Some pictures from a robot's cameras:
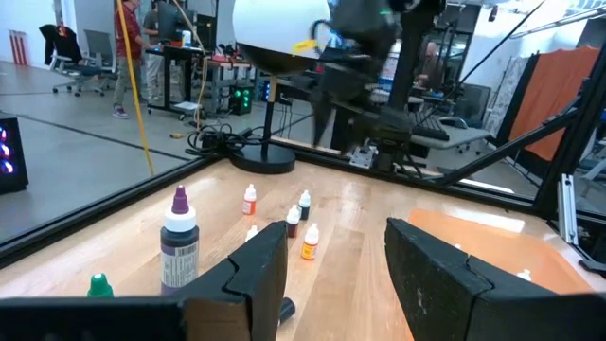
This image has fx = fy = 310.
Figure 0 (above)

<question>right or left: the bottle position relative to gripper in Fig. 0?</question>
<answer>left</answer>
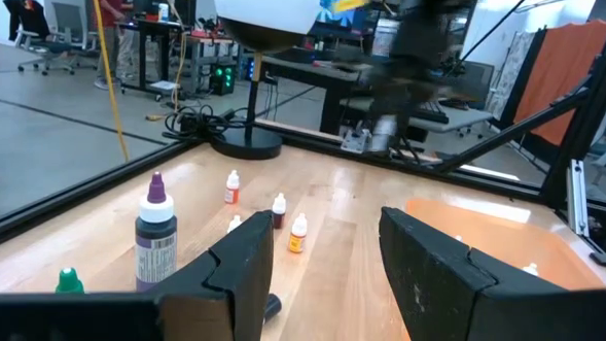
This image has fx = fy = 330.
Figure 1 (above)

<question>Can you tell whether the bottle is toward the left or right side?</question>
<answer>left</answer>
